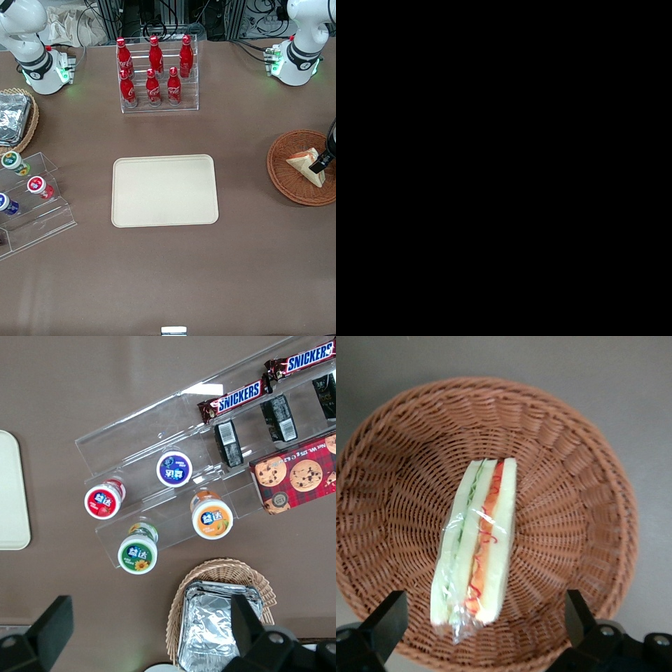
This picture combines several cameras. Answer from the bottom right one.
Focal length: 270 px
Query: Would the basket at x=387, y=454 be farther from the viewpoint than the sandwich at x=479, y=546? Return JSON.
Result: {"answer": true}
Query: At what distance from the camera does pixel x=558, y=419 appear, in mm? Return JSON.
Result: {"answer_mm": 227}
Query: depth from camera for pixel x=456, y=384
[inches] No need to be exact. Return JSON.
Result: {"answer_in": 9}
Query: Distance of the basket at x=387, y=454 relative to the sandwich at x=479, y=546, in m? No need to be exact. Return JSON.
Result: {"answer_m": 0.14}
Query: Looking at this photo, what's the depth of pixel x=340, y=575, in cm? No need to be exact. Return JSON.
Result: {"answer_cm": 27}
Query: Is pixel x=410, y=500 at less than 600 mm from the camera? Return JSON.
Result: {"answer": true}
